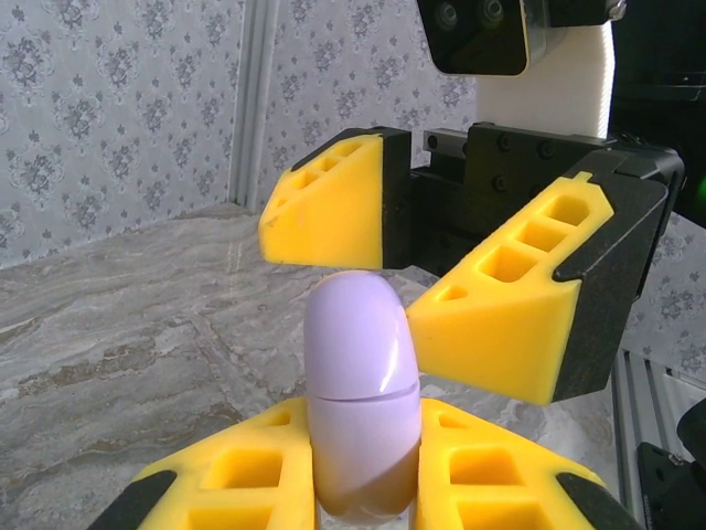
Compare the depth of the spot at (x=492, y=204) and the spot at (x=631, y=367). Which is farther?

the spot at (x=631, y=367)

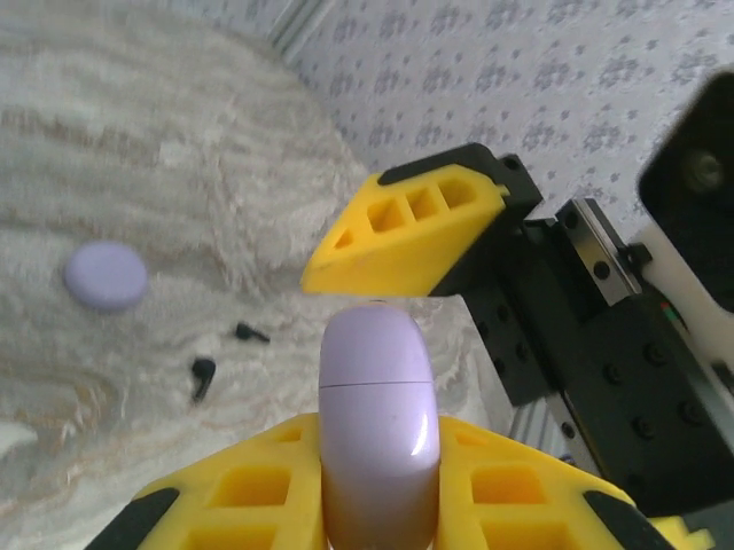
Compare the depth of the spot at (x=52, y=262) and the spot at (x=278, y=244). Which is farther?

the spot at (x=278, y=244)

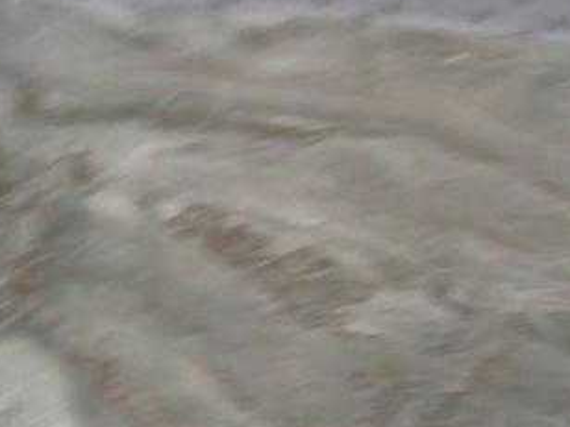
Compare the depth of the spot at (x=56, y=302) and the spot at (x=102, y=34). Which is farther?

the spot at (x=102, y=34)

